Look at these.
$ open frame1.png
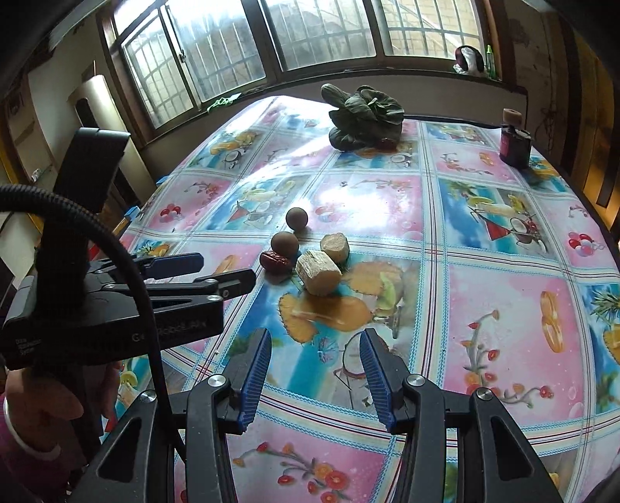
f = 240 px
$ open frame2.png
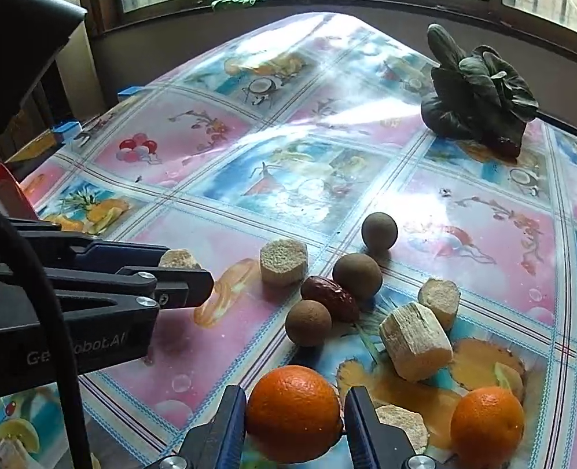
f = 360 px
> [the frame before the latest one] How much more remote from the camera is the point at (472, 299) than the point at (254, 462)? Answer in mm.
36 millimeters.
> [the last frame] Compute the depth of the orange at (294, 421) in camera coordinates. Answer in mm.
101 millimeters.
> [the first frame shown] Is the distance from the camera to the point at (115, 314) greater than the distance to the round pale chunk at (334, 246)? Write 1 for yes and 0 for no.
0
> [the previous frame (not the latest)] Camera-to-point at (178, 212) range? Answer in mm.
354 millimeters.
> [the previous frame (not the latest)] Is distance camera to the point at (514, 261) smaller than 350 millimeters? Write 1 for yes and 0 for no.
1
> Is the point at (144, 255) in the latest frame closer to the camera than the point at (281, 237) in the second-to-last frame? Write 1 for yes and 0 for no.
1
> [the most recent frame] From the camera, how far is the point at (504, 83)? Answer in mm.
339 millimeters.
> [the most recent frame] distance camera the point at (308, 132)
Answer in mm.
353 millimeters.
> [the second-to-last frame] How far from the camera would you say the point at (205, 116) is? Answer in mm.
1203 millimeters.
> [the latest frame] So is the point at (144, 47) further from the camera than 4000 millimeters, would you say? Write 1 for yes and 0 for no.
0
